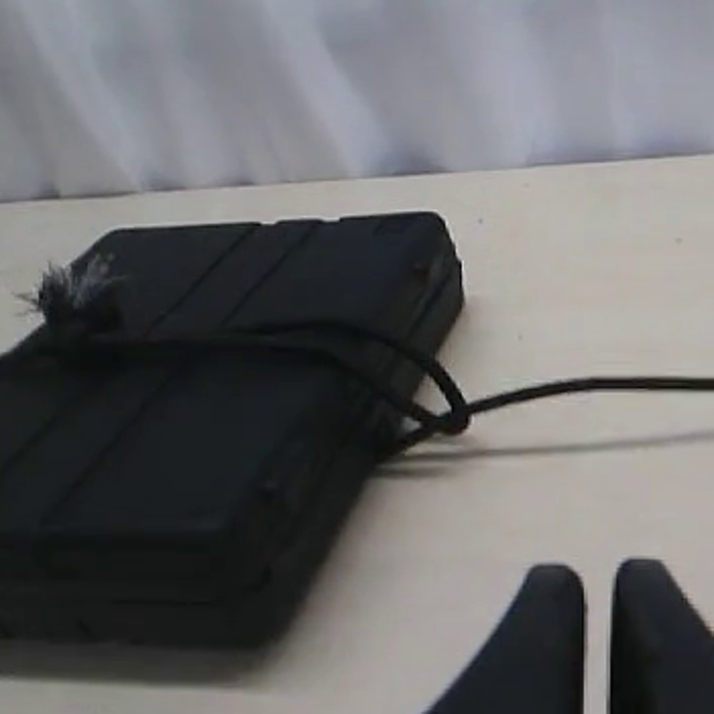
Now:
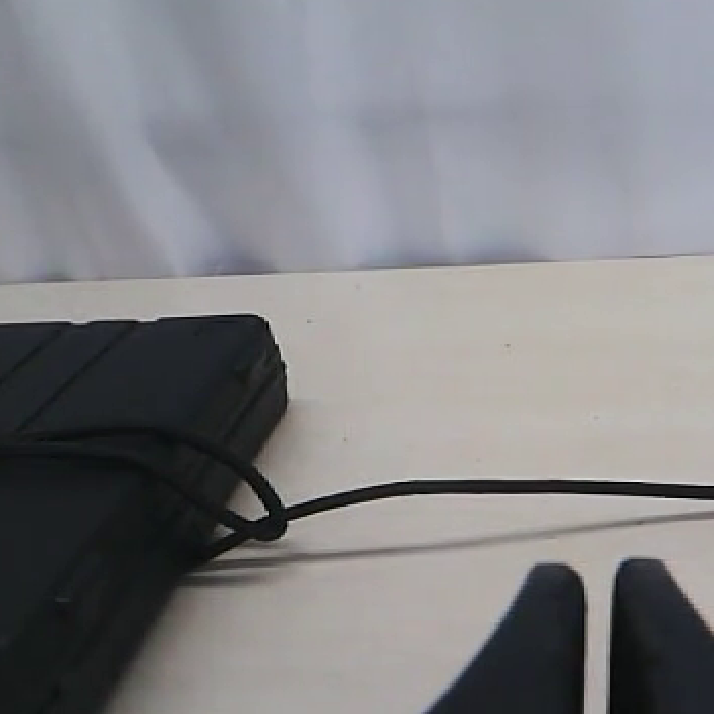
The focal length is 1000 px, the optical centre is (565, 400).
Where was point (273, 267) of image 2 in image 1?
[444, 167]
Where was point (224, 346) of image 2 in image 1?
[404, 244]
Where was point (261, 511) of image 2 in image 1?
[445, 406]
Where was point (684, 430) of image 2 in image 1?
out of view
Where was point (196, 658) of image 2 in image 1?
[390, 544]
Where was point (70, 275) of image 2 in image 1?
[254, 179]
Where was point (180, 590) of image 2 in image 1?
[373, 481]
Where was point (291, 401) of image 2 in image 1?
[468, 299]
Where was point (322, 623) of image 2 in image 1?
[507, 515]
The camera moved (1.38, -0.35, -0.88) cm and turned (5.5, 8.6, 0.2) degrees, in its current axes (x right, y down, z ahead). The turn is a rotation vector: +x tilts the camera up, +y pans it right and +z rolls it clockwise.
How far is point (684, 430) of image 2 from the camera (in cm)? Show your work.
Match in image 1: out of view, so can't triangulate
Depth ≈ 52.7 cm
